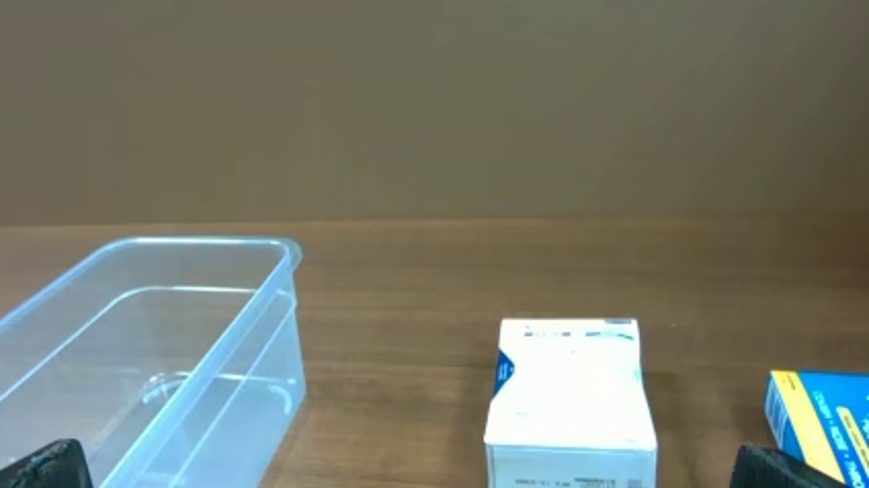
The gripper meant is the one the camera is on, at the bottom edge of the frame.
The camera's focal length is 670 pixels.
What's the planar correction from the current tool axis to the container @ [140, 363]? left: 7.4in, then down: 7.2in
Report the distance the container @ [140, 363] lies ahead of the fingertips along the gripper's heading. 11.0in
